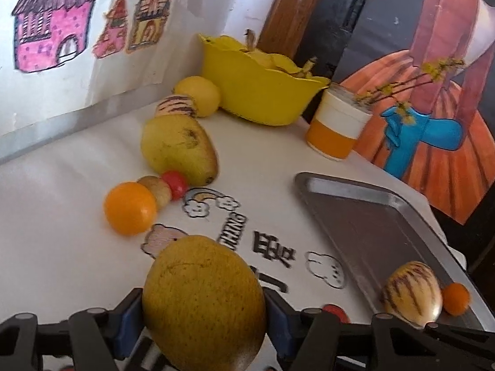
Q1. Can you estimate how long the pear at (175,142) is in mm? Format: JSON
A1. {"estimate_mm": 66}

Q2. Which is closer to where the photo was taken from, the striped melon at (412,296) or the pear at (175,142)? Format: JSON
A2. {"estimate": "striped melon"}

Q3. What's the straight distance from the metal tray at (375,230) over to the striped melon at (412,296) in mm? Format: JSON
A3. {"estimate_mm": 147}

